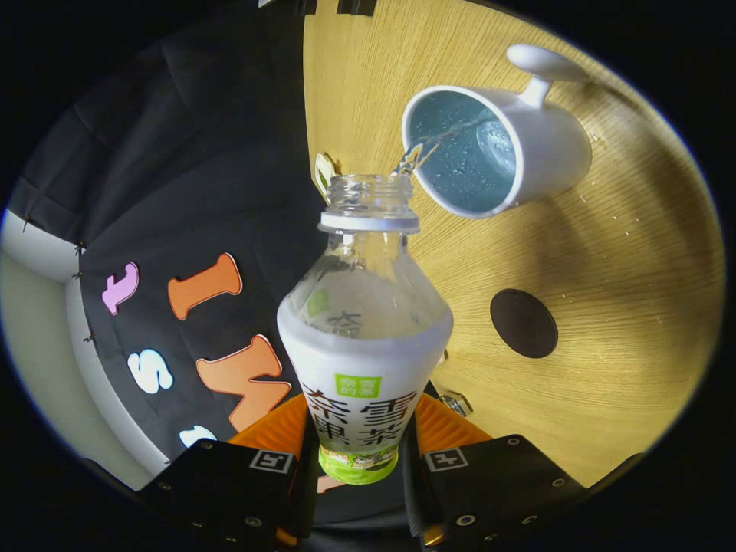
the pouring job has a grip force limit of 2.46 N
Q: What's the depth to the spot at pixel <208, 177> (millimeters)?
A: About 856 millimetres
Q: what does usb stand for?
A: universal serial bus
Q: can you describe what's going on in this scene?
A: a gripper is holding a clear plastic bottle with a printed label, near a tipped mug with clear liquid at its rim. there's a wood-grain surface on one side with a dark round patch on it. on the other side, colourful letter shapes sit on black fabric.
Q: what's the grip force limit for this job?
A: 2.46 N
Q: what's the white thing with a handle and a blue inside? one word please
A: mug
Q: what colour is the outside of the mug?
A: white
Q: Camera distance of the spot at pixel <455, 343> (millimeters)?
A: About 459 millimetres
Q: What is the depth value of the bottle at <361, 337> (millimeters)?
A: About 67 millimetres
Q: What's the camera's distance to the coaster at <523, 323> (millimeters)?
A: About 277 millimetres
